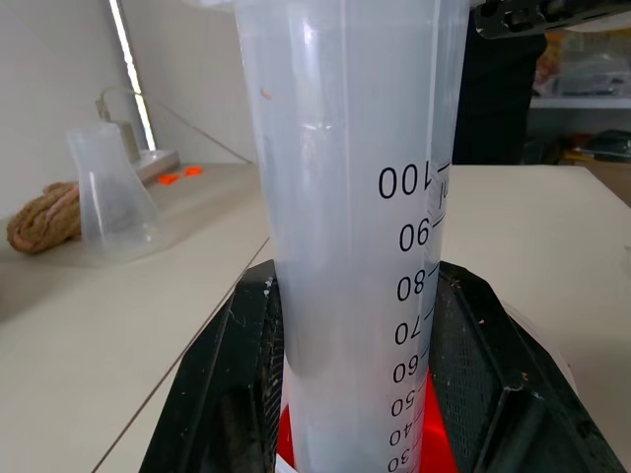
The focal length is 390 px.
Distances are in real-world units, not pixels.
Operator: Report the point-to-point distance between the spot at 450,393 and the spot at 98,38. Roughly is fine.
Robot: 1.07 metres.
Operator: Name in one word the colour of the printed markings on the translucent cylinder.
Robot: black
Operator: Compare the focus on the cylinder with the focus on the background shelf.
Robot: cylinder sharper, shelf blurrier
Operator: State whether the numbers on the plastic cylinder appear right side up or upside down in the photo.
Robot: upside down
Operator: Please give distance of the syringe barrel seen at 344,246 from the spot at 204,341. Roughly is fine.
Robot: 0.03 metres.
